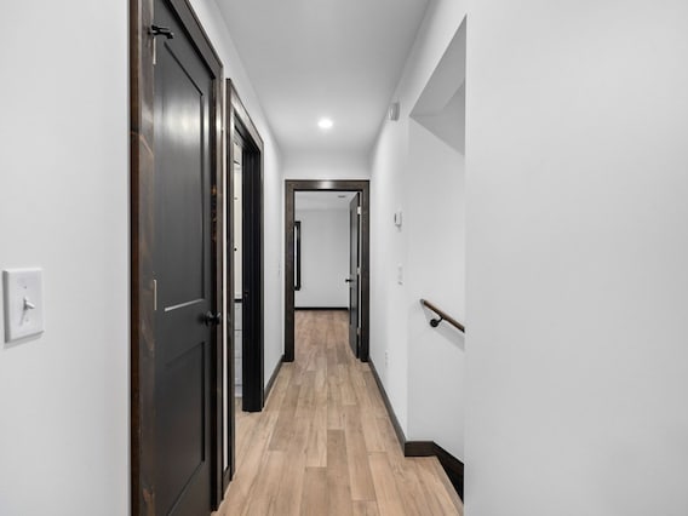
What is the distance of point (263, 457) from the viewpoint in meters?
2.63

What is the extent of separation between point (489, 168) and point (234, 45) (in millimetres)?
1803

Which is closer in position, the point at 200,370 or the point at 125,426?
the point at 125,426

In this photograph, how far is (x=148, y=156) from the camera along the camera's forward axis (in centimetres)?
123

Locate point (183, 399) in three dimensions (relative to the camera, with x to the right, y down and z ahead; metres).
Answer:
(-0.61, 0.54, 1.64)

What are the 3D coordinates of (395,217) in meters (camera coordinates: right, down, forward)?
(0.37, -0.29, 3.17)

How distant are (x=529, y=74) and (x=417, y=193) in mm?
1563

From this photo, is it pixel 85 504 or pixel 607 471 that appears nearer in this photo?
pixel 607 471

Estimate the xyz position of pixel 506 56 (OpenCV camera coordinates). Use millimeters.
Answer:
(454, -563, 1243)

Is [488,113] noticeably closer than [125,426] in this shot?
No

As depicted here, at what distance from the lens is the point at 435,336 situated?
265 centimetres

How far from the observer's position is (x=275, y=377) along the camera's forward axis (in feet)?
14.1

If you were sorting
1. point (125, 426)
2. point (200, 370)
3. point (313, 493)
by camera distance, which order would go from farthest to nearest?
point (313, 493), point (200, 370), point (125, 426)

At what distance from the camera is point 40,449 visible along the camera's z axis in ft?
2.60

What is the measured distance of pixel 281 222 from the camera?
193 inches

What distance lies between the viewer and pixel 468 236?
1.61 m

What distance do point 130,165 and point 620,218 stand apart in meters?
1.14

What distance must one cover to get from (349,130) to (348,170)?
2.92 ft

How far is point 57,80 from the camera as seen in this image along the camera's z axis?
0.84 m

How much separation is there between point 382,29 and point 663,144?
6.47 ft

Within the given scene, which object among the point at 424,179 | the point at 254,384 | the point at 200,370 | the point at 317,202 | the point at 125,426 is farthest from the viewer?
the point at 317,202

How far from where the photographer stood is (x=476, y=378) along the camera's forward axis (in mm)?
1520

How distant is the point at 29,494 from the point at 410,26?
7.93ft
